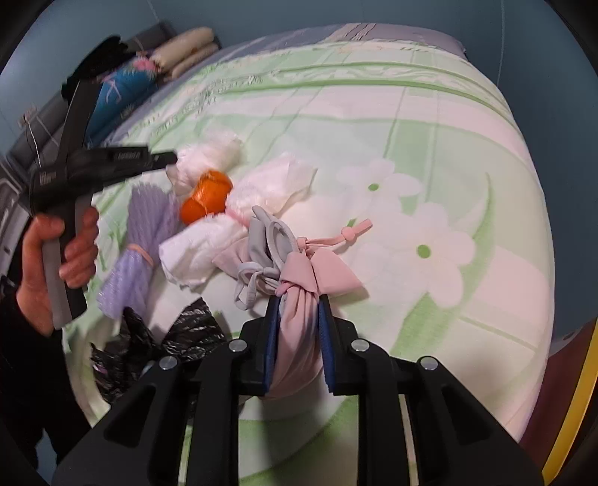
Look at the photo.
- the spot at column 373, row 325 distance from viewpoint: 0.12 m
- the spot at column 122, row 358 distance from viewpoint: 0.10 m
- the spot at column 381, row 339 distance from viewpoint: 0.11 m
- the spot at column 496, row 220 distance from viewpoint: 0.12 m
- the spot at column 384, row 157 distance from viewpoint: 0.18 m
